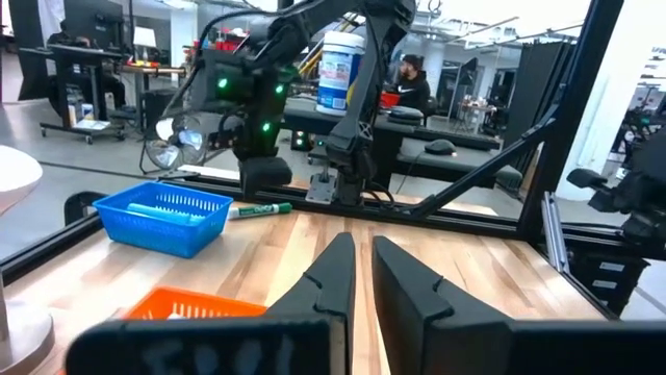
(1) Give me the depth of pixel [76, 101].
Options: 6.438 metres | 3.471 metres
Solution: 3.471 metres
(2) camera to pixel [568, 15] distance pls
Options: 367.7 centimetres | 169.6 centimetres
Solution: 367.7 centimetres
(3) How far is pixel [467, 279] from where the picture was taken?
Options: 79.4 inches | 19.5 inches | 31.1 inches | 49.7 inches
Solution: 19.5 inches
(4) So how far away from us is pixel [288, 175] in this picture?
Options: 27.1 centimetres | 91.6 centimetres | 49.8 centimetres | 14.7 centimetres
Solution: 49.8 centimetres
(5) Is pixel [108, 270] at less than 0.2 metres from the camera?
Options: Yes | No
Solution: No
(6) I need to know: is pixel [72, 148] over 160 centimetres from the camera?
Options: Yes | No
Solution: Yes
